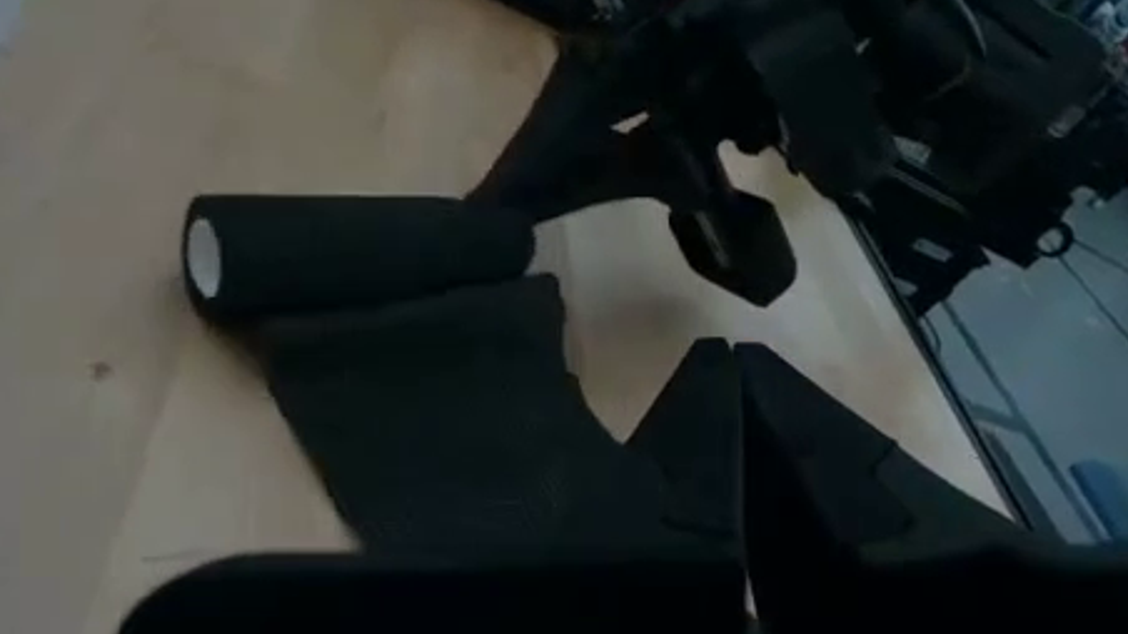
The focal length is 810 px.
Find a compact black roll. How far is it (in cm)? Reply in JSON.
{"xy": [285, 253], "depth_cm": 23.1}
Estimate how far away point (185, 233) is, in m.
0.234
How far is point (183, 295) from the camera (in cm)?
23.2
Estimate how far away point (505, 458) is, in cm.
25.2
